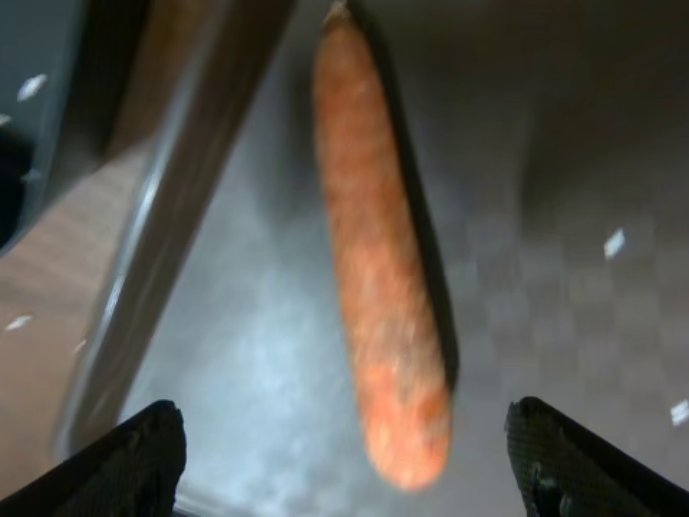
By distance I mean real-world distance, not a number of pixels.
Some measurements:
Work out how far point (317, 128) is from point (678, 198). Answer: 101 mm.
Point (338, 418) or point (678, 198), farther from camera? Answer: Point (338, 418).
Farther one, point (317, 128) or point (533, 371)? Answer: Point (533, 371).
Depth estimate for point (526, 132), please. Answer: 122 mm.
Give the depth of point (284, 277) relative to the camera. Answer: 138 mm.
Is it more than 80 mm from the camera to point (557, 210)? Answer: Yes.
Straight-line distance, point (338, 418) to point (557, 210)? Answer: 96 mm.
